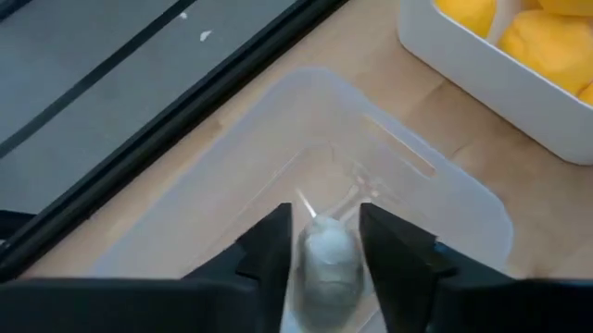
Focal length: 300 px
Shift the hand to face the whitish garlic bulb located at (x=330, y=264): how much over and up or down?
0.0 centimetres right and 0.7 centimetres down
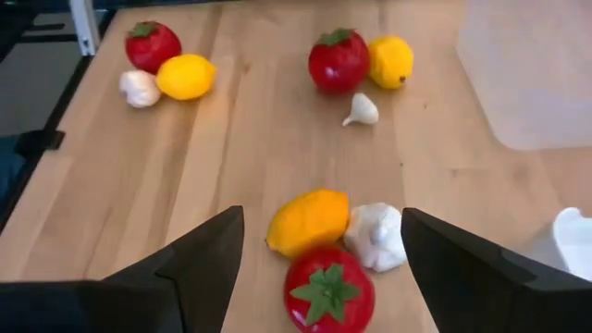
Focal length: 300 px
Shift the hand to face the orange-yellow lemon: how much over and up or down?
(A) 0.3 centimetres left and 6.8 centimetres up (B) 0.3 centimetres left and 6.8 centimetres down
(B) 0.3 centimetres left and 6.8 centimetres down
